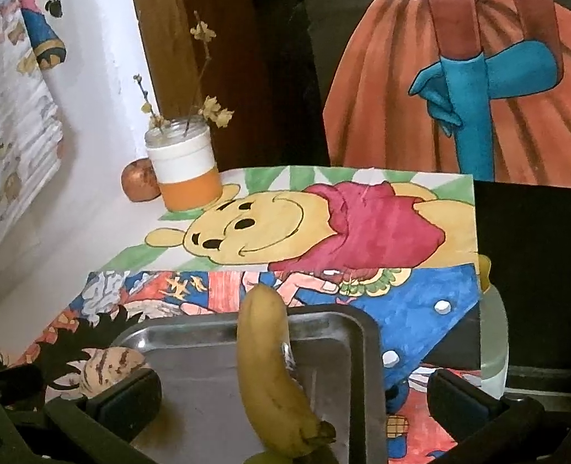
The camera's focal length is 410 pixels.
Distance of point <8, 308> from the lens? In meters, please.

Approx. 0.39m.

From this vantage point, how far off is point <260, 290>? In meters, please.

Approx. 0.28m.

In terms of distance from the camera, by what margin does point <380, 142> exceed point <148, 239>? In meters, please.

Approx. 0.24m.

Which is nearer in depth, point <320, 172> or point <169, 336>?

Point <169, 336>.

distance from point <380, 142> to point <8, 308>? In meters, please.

Approx. 0.63m.

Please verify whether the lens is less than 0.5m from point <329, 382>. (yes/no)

Yes.

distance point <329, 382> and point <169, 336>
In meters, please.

Approx. 0.13m.

